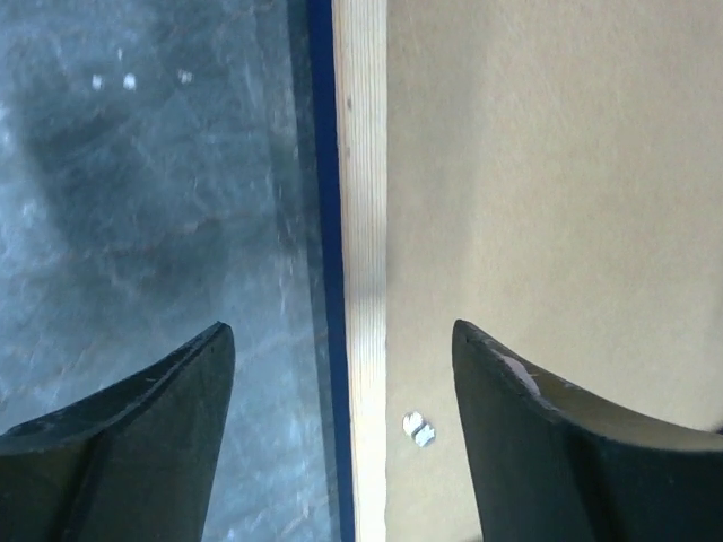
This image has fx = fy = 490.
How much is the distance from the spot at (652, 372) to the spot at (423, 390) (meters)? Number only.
0.165
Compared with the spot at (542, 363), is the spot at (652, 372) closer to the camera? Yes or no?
no
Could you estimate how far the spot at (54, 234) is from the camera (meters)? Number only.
0.127
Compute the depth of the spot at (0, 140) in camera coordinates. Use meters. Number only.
0.113
